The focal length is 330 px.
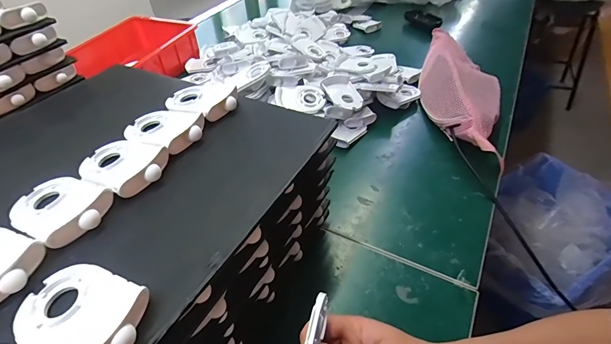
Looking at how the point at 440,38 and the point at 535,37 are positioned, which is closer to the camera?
the point at 440,38

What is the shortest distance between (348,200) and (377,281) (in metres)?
0.13

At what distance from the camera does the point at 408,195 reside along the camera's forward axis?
492 millimetres

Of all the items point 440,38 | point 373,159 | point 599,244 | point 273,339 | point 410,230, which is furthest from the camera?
point 599,244

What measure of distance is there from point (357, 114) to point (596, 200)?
36.68 inches

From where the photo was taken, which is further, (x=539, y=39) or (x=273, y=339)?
(x=539, y=39)

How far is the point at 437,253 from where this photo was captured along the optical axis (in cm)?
41.3

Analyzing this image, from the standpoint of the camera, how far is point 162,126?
0.35m

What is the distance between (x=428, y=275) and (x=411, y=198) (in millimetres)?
124

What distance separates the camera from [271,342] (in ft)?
1.22

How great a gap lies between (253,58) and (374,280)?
1.544 feet

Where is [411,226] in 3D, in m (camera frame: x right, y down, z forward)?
(0.144, 0.074, 0.450)

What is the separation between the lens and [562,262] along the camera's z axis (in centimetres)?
98.3

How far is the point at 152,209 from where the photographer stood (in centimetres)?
29.1

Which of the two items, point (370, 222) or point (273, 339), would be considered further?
point (370, 222)

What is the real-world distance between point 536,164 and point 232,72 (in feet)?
3.74

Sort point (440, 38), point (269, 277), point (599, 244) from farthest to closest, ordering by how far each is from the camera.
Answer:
point (599, 244) → point (440, 38) → point (269, 277)

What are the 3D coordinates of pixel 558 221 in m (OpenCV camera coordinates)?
(0.769, 0.151, 1.011)

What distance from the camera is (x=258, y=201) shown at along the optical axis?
28.5 cm

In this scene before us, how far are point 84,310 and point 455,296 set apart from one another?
35.5 cm

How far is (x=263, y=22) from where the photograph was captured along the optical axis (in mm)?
847

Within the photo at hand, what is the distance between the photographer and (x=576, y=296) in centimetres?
85.9

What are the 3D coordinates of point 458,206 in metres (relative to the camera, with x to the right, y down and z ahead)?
(0.218, 0.049, 0.474)
